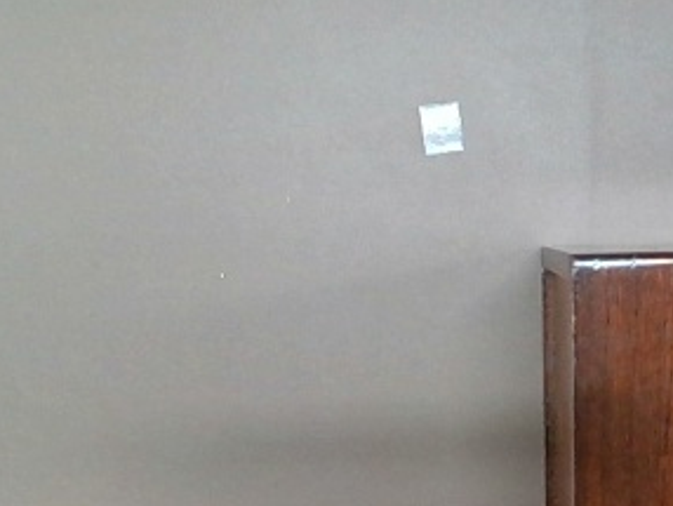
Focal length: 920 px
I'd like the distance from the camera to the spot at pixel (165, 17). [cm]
59.8 cm

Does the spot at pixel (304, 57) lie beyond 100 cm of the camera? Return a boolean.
False

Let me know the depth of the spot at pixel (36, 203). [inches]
24.1 in

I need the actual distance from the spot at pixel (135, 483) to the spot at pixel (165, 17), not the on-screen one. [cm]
29.4 cm

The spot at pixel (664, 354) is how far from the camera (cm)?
35.4 cm

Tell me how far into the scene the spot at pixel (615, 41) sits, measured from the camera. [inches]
22.0 in

